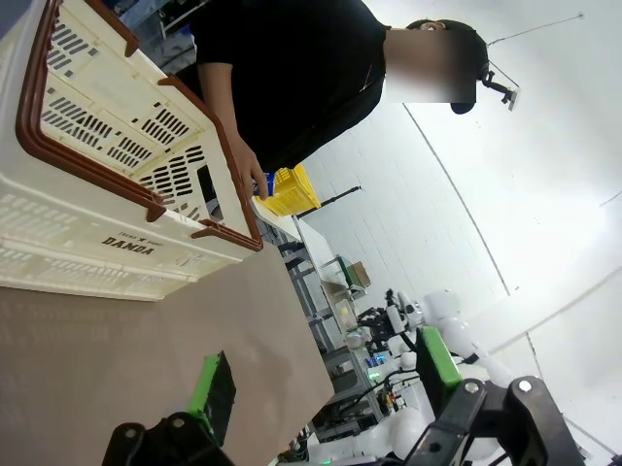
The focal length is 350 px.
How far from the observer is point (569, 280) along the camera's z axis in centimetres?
345.6

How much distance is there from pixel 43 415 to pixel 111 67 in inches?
16.74

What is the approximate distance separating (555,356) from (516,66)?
3735 millimetres

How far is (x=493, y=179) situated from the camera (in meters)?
3.730

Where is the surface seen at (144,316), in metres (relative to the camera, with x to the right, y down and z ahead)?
(-0.276, 0.132, 0.554)

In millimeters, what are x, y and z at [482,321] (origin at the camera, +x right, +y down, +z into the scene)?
(2154, 989, 3841)

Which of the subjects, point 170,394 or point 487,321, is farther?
point 487,321

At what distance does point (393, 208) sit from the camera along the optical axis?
412.5cm

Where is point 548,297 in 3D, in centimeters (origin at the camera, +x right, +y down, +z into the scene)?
(297.3, 69.7, 355.6)

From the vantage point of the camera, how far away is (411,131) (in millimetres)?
4026

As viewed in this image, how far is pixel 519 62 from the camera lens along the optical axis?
3.502 metres

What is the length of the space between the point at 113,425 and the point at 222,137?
1.504 feet

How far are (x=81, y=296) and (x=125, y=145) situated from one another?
0.259m

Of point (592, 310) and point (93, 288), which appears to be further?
point (592, 310)

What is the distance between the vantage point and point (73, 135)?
0.450m

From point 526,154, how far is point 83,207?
4493 mm

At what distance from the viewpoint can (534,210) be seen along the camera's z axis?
3.584 meters

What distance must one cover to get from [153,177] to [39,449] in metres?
0.482

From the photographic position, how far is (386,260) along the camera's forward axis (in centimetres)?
417.5

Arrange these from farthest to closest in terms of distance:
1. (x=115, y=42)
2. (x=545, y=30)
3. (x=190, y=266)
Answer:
(x=545, y=30) > (x=190, y=266) > (x=115, y=42)

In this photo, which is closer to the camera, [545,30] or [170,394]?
[170,394]

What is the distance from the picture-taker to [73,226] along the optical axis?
10.20 inches

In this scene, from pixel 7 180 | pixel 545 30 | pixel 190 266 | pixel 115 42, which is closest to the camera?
pixel 7 180
